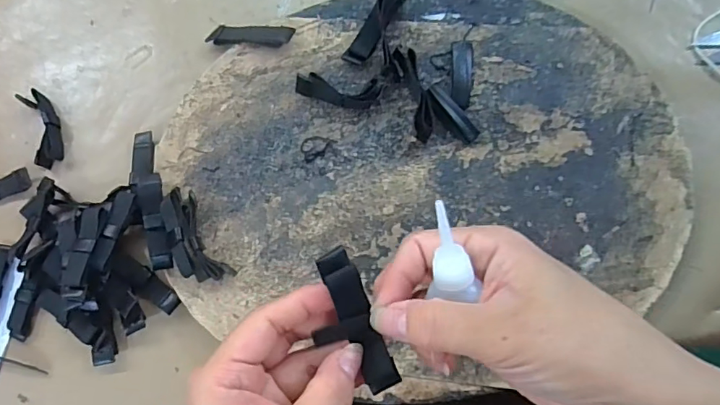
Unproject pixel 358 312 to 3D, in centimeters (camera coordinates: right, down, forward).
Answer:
(-0.2, 5.2, 23.2)

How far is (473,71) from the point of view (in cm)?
37.2

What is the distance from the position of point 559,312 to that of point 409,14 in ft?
0.823

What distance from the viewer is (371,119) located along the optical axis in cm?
36.5

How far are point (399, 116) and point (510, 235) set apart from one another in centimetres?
15.8

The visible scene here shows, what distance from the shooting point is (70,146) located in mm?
367

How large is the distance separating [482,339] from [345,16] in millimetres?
262

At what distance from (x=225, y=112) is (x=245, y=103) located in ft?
0.053

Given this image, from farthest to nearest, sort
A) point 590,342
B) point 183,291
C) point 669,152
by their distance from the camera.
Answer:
1. point 669,152
2. point 183,291
3. point 590,342

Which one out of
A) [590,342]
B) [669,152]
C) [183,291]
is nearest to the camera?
[590,342]

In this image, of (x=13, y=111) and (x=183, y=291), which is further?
(x=13, y=111)

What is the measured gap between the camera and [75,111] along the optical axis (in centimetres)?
37.3

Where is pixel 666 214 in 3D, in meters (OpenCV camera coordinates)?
(0.193, 0.010, 0.359)

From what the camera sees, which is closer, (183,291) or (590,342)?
(590,342)

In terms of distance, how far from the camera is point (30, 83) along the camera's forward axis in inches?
14.65

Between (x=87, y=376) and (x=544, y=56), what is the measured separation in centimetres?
39.6

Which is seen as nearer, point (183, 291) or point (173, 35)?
point (183, 291)

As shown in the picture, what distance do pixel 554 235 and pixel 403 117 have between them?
12.8 centimetres

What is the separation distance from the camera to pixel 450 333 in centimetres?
20.7

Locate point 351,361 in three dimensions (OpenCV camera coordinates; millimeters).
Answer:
(-5, 74, 227)

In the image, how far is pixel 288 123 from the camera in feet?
1.187

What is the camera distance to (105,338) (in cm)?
33.1

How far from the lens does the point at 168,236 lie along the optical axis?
332mm
